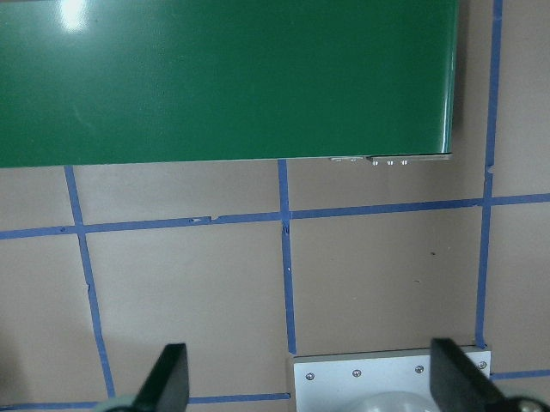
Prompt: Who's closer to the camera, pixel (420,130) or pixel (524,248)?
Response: pixel (420,130)

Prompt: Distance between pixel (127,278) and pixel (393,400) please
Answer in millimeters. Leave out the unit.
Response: 375

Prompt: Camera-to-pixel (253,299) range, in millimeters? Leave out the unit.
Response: 501

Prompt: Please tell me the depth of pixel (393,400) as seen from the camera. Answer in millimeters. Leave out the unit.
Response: 521

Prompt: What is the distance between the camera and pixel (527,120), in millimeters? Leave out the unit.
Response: 445

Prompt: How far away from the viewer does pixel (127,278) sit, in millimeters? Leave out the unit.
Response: 495

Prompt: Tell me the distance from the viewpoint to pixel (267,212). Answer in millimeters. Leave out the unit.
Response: 473

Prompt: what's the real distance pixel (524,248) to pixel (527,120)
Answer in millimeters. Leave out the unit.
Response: 153

